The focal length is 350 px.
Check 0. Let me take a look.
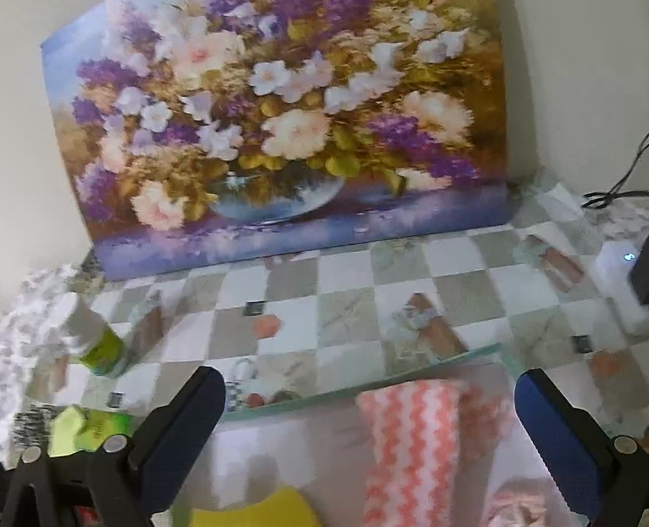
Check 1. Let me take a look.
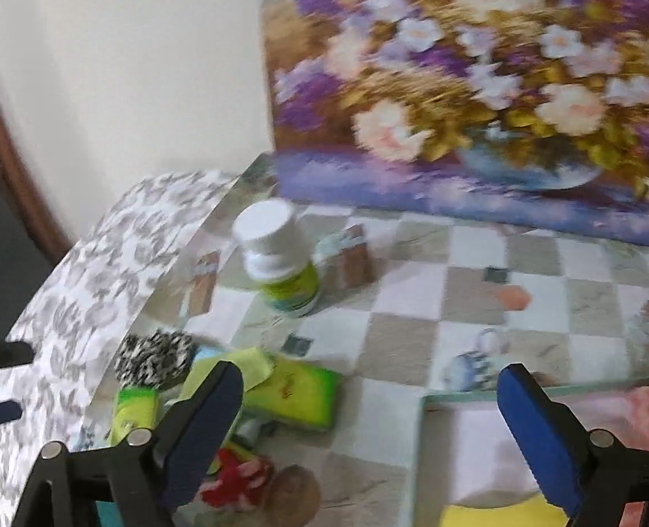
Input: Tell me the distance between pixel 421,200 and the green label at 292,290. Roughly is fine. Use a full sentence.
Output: The direct distance between pixel 421,200 and the green label at 292,290 works out to 20cm.
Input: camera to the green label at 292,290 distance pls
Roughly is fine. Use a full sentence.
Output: The distance from the camera to the green label at 292,290 is 30cm.
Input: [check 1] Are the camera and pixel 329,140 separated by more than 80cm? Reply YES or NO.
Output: NO
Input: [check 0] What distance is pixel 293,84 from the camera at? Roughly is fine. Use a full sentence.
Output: The distance between the lens and pixel 293,84 is 35cm.
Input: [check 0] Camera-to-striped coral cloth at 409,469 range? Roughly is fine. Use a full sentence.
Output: The camera is separated from the striped coral cloth at 409,469 by 18cm.
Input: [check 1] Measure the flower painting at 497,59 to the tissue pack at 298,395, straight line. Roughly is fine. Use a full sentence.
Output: The actual distance between the flower painting at 497,59 and the tissue pack at 298,395 is close to 36cm.
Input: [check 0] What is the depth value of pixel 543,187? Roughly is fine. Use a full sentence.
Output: The camera depth at pixel 543,187 is 44cm.
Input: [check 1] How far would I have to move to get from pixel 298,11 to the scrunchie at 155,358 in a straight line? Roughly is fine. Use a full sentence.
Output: A string stretched from pixel 298,11 to the scrunchie at 155,358 would measure 40cm.
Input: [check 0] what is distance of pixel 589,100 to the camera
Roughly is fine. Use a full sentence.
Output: Pixel 589,100 has a depth from the camera of 37cm.
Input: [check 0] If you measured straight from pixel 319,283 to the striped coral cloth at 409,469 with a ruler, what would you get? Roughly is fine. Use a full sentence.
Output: Pixel 319,283 and the striped coral cloth at 409,469 are 24cm apart.
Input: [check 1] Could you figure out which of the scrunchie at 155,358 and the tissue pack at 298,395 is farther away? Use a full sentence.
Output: Looking at the scrunchie at 155,358 and the tissue pack at 298,395, the one further back is the scrunchie.
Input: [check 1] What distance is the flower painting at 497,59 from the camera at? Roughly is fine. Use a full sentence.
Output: The distance between the lens and the flower painting at 497,59 is 28cm.
